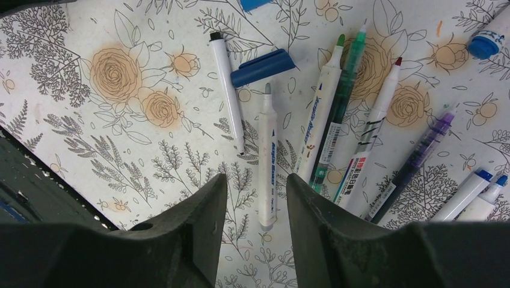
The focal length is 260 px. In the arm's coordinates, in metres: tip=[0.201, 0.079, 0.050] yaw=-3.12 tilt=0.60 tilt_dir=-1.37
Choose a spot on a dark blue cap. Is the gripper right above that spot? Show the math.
Dark blue cap: at (482, 47)
Spot straight below the gripper: (263, 157)
Error right in the picture ≈ 0.127 m
Error up in the picture ≈ 0.071 m
Picture right, in the arm's axes = (cos(yaw), sin(yaw)) = (cos(-3.12), sin(-3.12)) = (-1.000, -0.022)
Picture up, in the arm's axes = (-sin(yaw), cos(yaw)) = (0.022, -1.000)
Move = error right · picture right + error up · picture up = 0.127 · (-1.000, -0.022) + 0.071 · (0.022, -1.000) = (-0.125, -0.074) m
New position = tip + move = (0.201, 0.079) + (-0.125, -0.074) = (0.076, 0.005) m
Distance to move = √((-0.125)² + (-0.074)²) = 0.145 m
Lined up (within 0.02 m)? 0.145 ≥ 0.02, so no
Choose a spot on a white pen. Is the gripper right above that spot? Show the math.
White pen: at (216, 41)
Spot straight below the gripper: (263, 157)
Error right in the picture ≈ -0.029 m
Error up in the picture ≈ 0.078 m
Picture right, in the arm's axes = (cos(yaw), sin(yaw)) = (cos(-3.12), sin(-3.12)) = (-1.000, -0.022)
Picture up, in the arm's axes = (-sin(yaw), cos(yaw)) = (0.022, -1.000)
Move = error right · picture right + error up · picture up = -0.029 · (-1.000, -0.022) + 0.078 · (0.022, -1.000) = (0.031, -0.077) m
New position = tip + move = (0.201, 0.079) + (0.031, -0.077) = (0.232, 0.002) m
Distance to move = √(0.031² + (-0.077)²) = 0.083 m
Lined up (within 0.02 m)? 0.083 ≥ 0.02, so no
